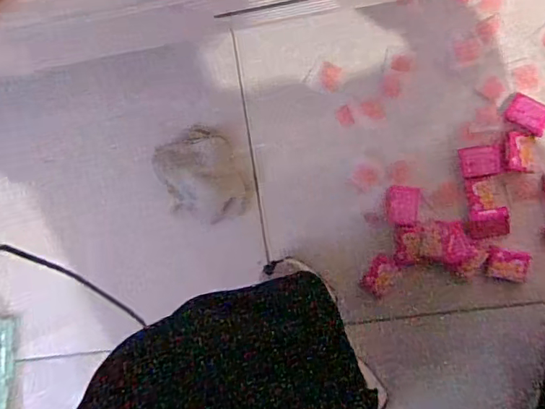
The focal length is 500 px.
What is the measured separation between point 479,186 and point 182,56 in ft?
1.497

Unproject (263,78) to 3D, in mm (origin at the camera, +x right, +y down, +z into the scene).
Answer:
(-11, -182, 714)

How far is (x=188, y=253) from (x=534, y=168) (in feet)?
1.636

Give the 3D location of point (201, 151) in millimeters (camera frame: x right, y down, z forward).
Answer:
(-101, -80, 756)

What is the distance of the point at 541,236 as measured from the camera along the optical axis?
0.638 m

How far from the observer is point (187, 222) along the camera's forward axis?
77.4cm

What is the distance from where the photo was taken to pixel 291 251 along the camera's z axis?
746 mm

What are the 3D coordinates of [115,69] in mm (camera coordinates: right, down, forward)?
(-222, -195, 737)

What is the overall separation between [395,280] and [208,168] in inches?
12.30

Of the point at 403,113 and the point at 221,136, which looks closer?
the point at 403,113

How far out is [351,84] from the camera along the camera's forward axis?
0.675m

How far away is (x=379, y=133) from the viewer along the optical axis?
67.6 centimetres

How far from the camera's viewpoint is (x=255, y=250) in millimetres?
758

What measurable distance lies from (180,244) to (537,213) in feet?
1.647

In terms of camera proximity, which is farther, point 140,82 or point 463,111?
point 140,82

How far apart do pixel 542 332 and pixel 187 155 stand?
54.3 centimetres

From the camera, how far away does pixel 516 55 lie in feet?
2.061

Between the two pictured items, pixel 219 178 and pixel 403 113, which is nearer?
pixel 403 113

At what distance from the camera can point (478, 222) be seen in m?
0.651

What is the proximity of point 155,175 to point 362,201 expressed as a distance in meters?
0.304

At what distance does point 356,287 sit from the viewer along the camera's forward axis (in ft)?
2.395
